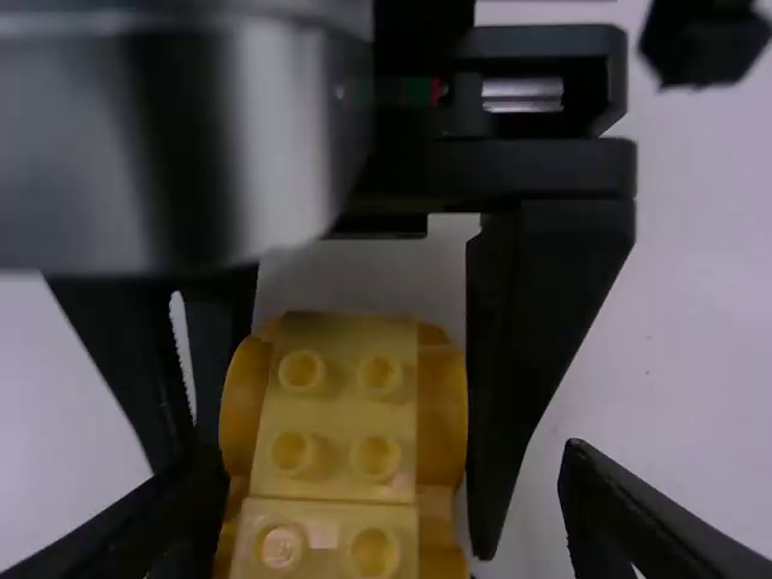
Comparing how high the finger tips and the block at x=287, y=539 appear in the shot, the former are higher.
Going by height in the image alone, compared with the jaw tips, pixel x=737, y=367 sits higher.
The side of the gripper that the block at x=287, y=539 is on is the left.
